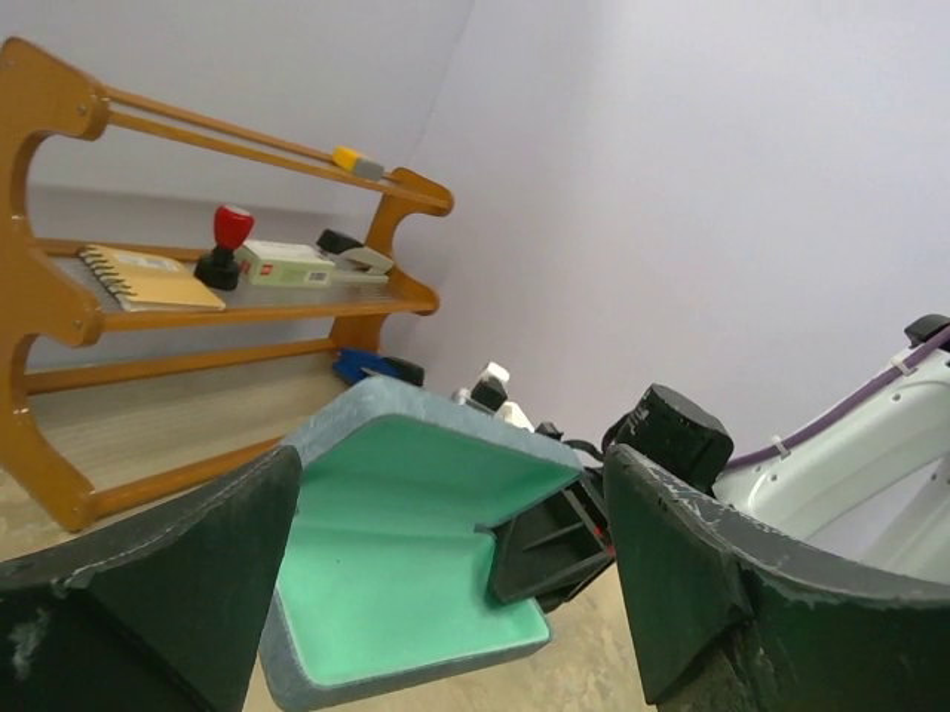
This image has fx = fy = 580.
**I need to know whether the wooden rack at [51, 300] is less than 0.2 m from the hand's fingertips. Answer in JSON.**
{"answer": false}

